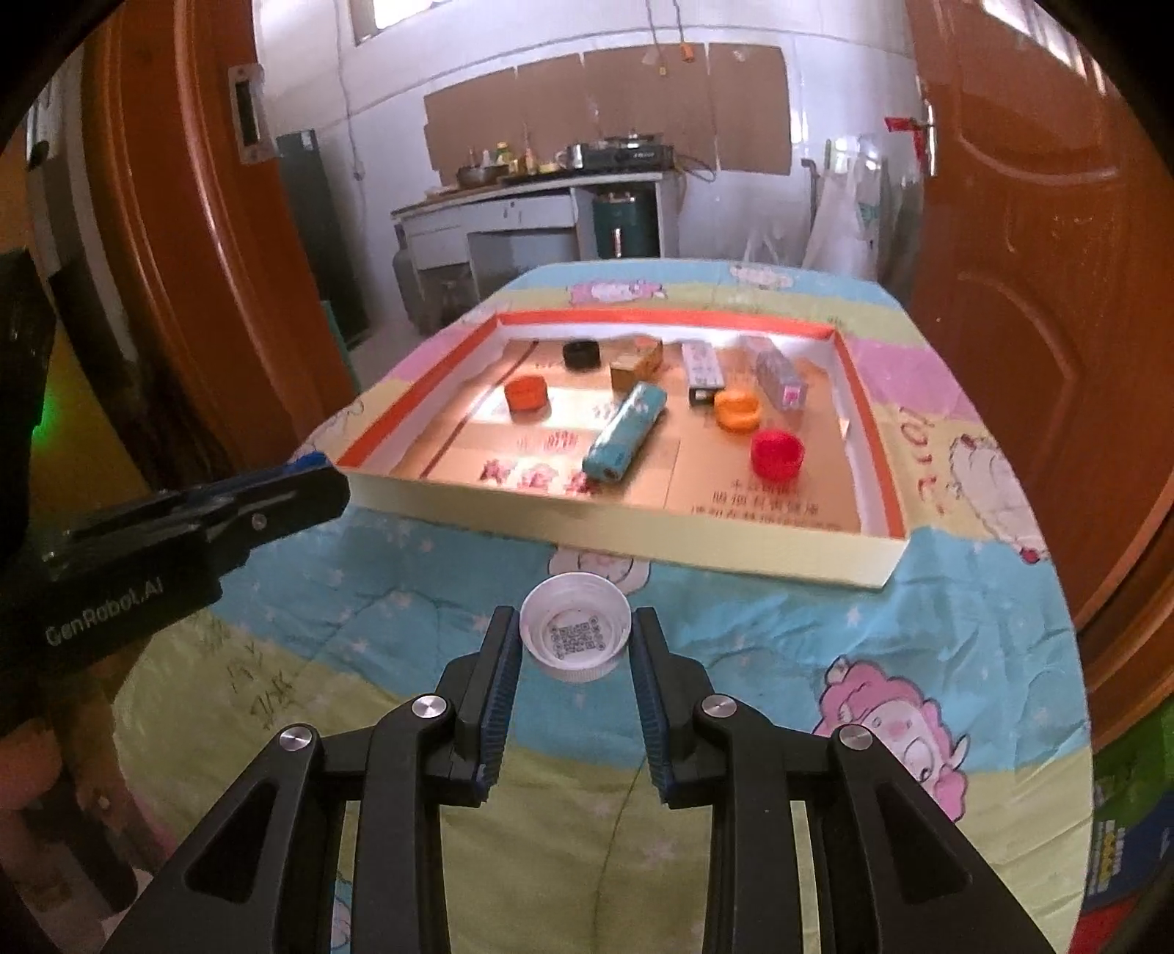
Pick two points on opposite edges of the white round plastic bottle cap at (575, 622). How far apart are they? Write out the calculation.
Real size ≈ 3.1 cm
Opposite edges: (575, 572), (575, 682)
Size in the image = 682 − 572 = 110 px
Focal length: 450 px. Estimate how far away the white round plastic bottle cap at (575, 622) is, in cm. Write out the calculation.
Depth = focal length × real size ÷ size in the image = 450 × 3.1 ÷ 110 = 12.7 cm
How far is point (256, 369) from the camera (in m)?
0.28
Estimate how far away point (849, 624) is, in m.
0.16
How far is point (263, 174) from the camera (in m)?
0.22
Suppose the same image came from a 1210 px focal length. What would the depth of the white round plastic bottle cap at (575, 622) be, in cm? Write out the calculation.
Depth = focal length × real size ÷ size in the image = 1210 × 3.1 ÷ 110 = 34.1 cm
